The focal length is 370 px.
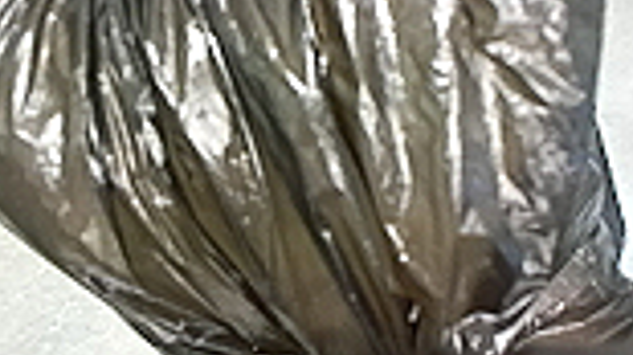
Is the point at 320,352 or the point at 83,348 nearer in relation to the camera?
the point at 320,352

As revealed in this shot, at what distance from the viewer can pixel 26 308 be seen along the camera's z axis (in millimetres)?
619

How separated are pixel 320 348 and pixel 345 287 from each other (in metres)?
0.025

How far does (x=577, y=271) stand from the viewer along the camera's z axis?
0.445 ft

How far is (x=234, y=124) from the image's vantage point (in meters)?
0.129

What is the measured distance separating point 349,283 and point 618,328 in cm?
11.0

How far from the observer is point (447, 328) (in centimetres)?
12.1

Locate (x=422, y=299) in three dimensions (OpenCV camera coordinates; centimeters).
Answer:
(3.5, 4.0, 12.1)

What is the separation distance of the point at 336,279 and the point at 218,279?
4.6 cm

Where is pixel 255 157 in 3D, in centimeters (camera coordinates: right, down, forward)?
(-2.1, -0.7, 13.0)

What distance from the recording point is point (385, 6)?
0.118 m

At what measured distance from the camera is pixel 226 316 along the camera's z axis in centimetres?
14.1

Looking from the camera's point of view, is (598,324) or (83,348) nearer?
(598,324)

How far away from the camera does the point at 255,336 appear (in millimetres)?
140

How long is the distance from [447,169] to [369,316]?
56 mm

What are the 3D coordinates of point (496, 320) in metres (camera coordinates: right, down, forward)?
(0.060, 0.048, 0.124)

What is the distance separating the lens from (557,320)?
0.442 feet

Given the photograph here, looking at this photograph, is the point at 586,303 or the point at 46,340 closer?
the point at 586,303

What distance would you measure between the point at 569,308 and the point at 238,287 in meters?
0.122

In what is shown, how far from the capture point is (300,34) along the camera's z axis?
127 mm

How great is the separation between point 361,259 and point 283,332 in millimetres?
41
